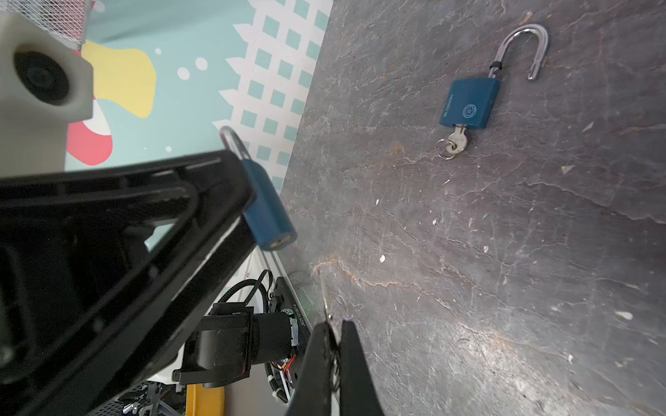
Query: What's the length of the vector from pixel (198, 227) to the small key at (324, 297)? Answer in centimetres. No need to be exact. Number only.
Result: 29
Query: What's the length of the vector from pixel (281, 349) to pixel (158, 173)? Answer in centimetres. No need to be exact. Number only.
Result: 35
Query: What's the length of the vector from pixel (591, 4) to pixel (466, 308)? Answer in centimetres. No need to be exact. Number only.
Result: 20
